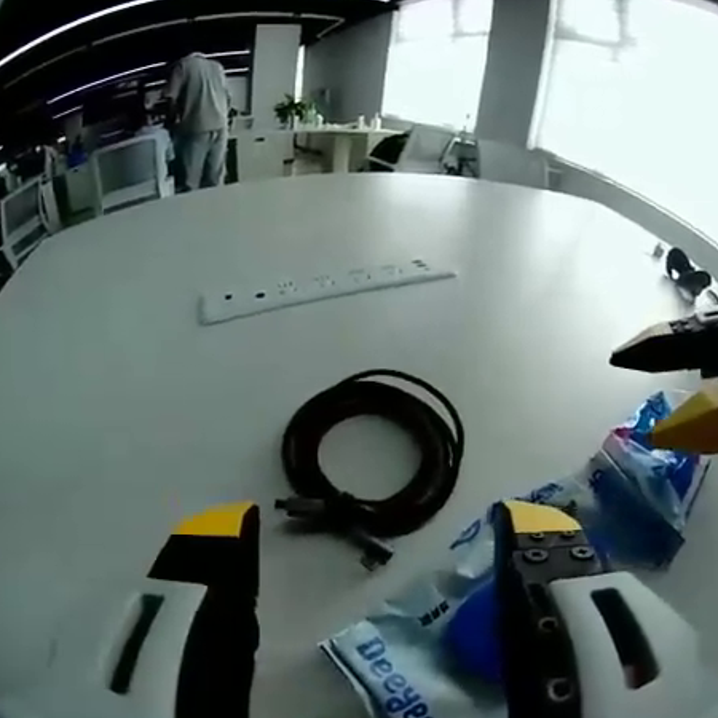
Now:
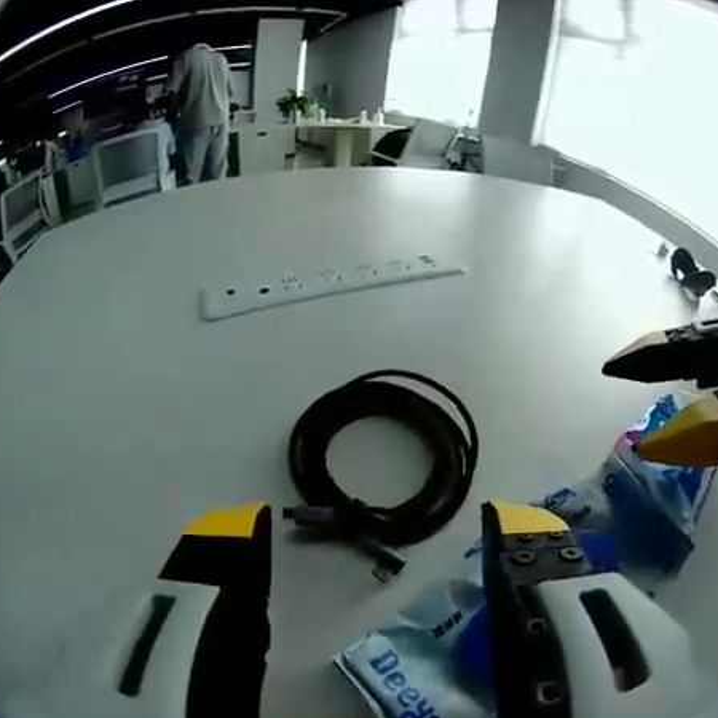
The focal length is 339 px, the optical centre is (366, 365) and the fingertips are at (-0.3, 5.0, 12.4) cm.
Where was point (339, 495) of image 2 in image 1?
[329, 489]
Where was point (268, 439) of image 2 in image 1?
[262, 438]
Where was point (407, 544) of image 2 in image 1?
[395, 536]
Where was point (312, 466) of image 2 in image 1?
[305, 462]
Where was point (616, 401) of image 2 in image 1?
[614, 399]
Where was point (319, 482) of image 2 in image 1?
[311, 477]
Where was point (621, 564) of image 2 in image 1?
[609, 557]
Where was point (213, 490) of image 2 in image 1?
[206, 489]
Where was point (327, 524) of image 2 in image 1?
[318, 514]
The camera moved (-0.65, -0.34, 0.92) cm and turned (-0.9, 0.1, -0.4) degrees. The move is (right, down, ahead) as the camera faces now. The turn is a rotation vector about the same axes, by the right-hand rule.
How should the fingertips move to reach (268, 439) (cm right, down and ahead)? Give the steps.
Match in image 1: (262, 438)
Lens distortion: small
With the camera's turn undone = (262, 438) rotated by (0.9, -0.1, 0.4) degrees = (261, 432)
Shift in x = 261 - 268 = -7 px, too small to triangulate
Estimated depth ≈ 19.8 cm
Right of the camera ≈ -6.0 cm
Down from the camera ≈ 4.5 cm
From the fingertips = (right, down, depth) - fingertips = (-6.0, 4.5, 19.8) - (-0.3, 5.0, 12.4) = (-5.7, -0.5, 7.4) cm
Between the fingers? no
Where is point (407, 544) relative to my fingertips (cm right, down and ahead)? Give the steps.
Match in image 1: (395, 536)
Lens distortion: too large to triangulate
Estimated depth ≈ 15.7 cm
Right of the camera ≈ 2.1 cm
Down from the camera ≈ 9.3 cm
From the fingertips = (right, down, depth) - fingertips = (2.1, 9.3, 15.7) - (-0.3, 5.0, 12.4) = (2.4, 4.3, 3.3) cm
Between the fingers? no
